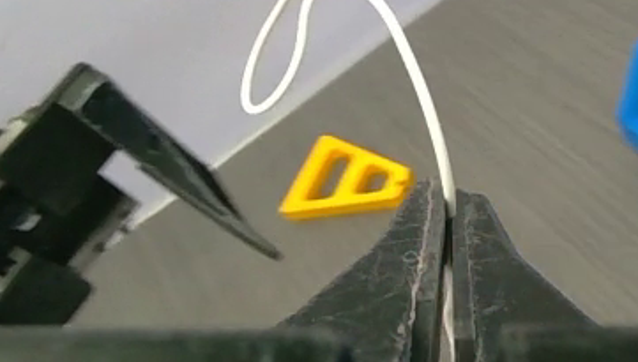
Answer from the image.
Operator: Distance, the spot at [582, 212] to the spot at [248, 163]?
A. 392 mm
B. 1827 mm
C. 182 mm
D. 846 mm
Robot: A.
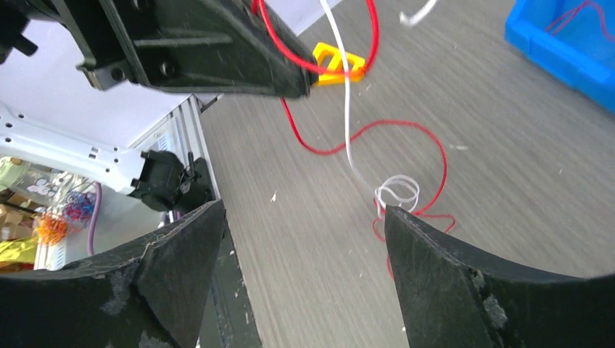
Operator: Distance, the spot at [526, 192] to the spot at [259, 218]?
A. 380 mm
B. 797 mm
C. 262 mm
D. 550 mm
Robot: A.
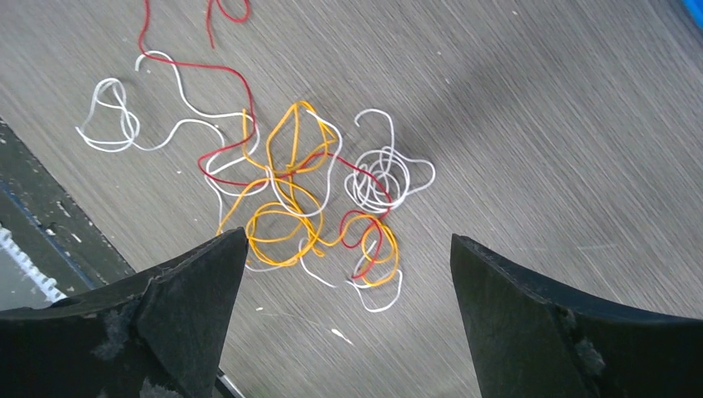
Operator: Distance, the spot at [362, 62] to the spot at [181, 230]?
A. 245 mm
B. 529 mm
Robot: A.
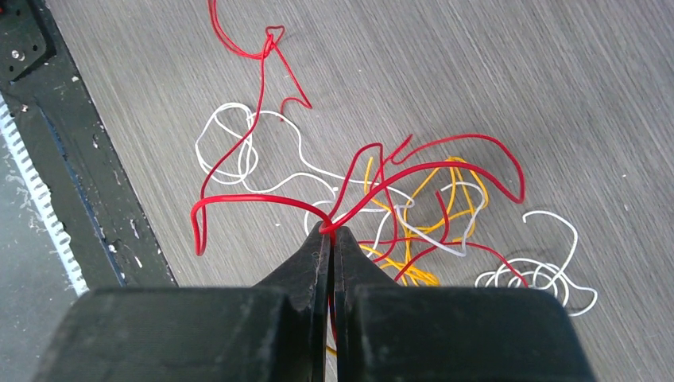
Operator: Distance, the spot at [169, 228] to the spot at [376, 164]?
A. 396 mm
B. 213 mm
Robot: B.
